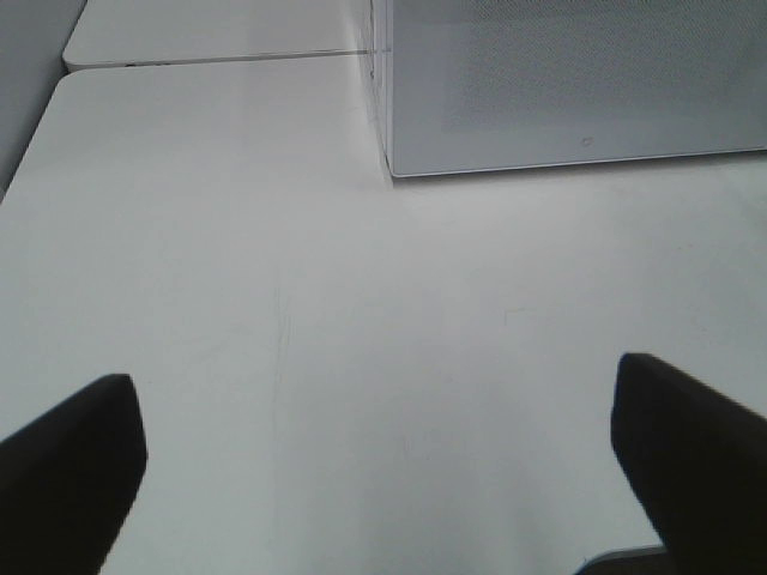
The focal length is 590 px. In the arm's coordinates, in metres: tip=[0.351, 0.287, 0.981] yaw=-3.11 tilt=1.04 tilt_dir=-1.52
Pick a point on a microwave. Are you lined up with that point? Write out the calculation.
Microwave: pixel (485, 84)
Going straight down, the gripper lands: below the image
Offset right in the image ≈ 0.081 m
Offset up in the image ≈ 0.354 m
Image right, in the arm's axes = (cos(yaw), sin(yaw)) = (cos(-3.11), sin(-3.11)) = (-1.000, -0.032)
Image up, in the arm's axes = (-sin(yaw), cos(yaw)) = (0.032, -1.000)
Move = offset right × image right + offset up × image up = 0.081 × (-1.000, -0.032) + 0.354 × (0.032, -1.000) = (-0.070, -0.357) m
Target = tip + move = (0.351, 0.287) + (-0.070, -0.357) = (0.281, -0.070) m
Distance to move = √((-0.070)² + (-0.357)²) = 0.364 m
Lined up (within 0.02 m)? 0.364 ≥ 0.02, so no
